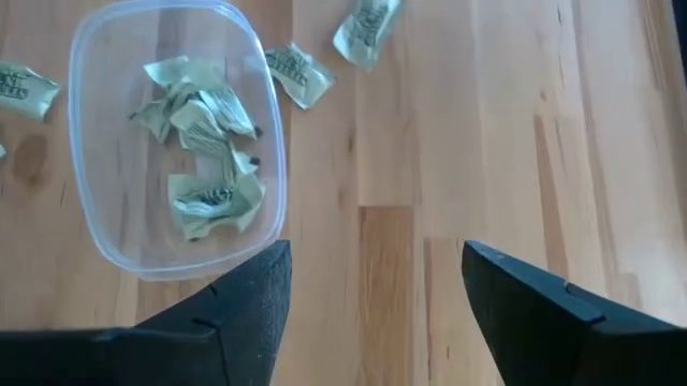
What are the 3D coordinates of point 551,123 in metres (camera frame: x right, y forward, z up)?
(0.152, 0.259, 0.053)

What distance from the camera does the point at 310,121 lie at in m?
0.233

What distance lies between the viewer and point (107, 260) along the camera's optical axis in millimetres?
203

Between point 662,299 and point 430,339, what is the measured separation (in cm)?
17.8

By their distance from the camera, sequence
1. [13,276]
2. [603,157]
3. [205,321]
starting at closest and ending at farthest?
[205,321]
[13,276]
[603,157]

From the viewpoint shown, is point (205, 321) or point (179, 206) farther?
point (179, 206)

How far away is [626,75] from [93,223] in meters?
0.396

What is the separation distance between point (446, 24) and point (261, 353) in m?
0.260

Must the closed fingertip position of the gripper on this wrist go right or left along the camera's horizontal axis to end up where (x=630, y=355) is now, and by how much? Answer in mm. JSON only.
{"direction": "right", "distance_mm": 31}

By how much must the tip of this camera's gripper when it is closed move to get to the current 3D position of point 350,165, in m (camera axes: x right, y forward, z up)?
(-0.009, 0.123, 0.038)

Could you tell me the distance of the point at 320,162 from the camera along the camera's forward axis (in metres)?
0.230

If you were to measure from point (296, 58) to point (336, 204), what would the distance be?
0.101 m

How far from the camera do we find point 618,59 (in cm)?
27.7

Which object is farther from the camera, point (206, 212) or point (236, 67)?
point (236, 67)

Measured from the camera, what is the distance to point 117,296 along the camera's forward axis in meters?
0.200

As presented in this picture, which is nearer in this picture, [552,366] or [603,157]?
[552,366]

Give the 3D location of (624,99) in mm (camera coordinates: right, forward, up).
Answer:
(217, 272, 75)

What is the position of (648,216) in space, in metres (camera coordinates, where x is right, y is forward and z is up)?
(0.226, 0.259, -0.016)

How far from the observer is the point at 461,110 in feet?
0.820

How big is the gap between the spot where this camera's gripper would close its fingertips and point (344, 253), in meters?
0.116

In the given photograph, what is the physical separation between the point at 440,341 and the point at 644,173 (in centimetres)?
20.5

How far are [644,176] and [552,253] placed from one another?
0.334ft

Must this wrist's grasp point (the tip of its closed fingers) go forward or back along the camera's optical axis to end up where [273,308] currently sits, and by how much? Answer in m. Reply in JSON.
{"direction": "back", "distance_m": 0.022}

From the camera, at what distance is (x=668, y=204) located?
263 millimetres

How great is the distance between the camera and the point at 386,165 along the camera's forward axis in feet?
0.774

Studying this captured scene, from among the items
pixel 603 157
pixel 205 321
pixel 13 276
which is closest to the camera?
pixel 205 321

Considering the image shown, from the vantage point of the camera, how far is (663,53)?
0.283 metres
